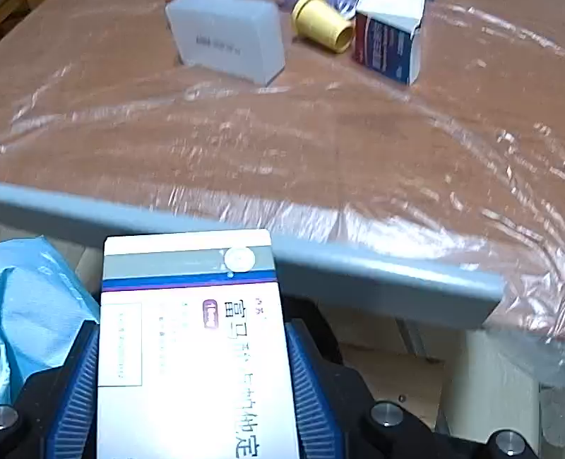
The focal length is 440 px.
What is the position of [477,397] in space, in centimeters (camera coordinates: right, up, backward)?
(45.6, -36.9, -86.2)

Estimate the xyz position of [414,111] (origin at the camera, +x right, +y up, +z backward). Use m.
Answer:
(0.083, 0.071, -0.252)

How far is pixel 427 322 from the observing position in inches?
7.57

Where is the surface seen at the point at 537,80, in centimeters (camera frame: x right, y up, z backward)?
(19.3, 10.6, -26.7)

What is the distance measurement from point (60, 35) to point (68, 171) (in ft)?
0.71

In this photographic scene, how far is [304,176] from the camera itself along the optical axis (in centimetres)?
22.7

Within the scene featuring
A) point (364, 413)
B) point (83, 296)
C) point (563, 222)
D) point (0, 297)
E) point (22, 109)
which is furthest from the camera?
point (22, 109)

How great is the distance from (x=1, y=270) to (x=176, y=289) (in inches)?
3.15

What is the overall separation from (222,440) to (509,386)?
1.00 metres

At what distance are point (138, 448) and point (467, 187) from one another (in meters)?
0.20

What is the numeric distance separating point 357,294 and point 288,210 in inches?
2.15

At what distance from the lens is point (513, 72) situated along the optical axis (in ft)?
0.90

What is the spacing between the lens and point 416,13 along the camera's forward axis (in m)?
0.24

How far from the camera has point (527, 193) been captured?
0.21 meters

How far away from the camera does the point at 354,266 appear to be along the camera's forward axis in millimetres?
177

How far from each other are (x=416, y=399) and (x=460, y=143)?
358mm

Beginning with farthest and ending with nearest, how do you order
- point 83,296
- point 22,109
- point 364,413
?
point 22,109
point 83,296
point 364,413

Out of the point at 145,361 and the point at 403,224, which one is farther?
the point at 403,224

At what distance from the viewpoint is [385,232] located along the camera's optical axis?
20.4 centimetres

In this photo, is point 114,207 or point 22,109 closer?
point 114,207

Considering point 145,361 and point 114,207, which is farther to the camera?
point 114,207

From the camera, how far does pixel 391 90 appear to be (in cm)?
26.4

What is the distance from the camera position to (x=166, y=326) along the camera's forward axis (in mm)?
105
